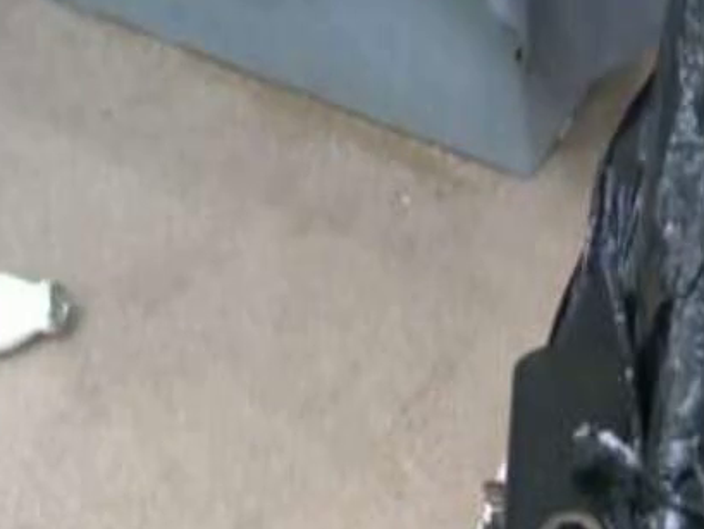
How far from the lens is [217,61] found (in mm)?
940

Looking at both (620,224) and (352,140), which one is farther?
(352,140)

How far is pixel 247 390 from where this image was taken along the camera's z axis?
680 millimetres

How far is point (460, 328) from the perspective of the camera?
0.659m

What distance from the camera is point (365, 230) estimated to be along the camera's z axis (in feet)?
2.455

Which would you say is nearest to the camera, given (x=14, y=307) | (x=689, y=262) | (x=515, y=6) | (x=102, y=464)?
(x=689, y=262)

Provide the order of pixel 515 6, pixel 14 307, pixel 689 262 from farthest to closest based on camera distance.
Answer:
pixel 14 307
pixel 515 6
pixel 689 262

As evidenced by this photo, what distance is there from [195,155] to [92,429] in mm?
245

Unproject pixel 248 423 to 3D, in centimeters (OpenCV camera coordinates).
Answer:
(-7.4, 9.0, 66.2)

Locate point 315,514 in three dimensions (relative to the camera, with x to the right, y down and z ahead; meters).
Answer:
(-0.023, 0.131, 0.600)

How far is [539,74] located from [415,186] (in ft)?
0.582

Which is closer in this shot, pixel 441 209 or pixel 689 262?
pixel 689 262

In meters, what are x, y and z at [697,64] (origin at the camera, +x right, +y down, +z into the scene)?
(0.049, -0.022, 0.116)

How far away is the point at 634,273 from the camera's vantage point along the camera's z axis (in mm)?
114

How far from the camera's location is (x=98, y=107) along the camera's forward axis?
3.116 feet

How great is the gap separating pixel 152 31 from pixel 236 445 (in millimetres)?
460

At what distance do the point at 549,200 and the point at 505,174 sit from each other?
0.166ft

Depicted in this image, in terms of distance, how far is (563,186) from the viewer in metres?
0.717

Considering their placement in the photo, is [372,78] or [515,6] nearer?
[515,6]

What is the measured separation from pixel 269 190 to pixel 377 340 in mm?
189

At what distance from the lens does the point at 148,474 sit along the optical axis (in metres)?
0.659

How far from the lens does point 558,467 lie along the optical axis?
102 mm

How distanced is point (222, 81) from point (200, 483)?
38.2 centimetres
